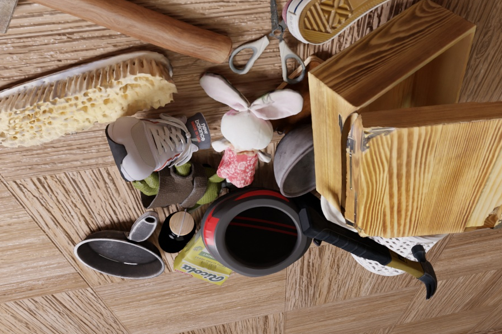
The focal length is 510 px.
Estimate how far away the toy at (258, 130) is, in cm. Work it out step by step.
Edge pixels: (226, 80), (226, 181)
Real span across the view ~ 15.9 cm
Span in pixels = 181 - 80 = 101 px
Distance from the camera = focal length * real span / span in pixels = 510 * 15.9 / 101 = 80.3 cm
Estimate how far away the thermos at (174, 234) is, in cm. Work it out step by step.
Edge pixels: (177, 212), (177, 253)
Real span across the view ~ 8.0 cm
Span in pixels = 253 - 212 = 41 px
Distance from the camera = focal length * real span / span in pixels = 510 * 8.0 / 41 = 99.5 cm
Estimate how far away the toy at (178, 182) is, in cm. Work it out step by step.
Edge pixels: (141, 201), (224, 179)
Real span across the view ~ 15.3 cm
Span in pixels = sqrt((224 - 141)**2 + (201 - 179)**2) = 86 px
Distance from the camera = focal length * real span / span in pixels = 510 * 15.3 / 86 = 90.7 cm
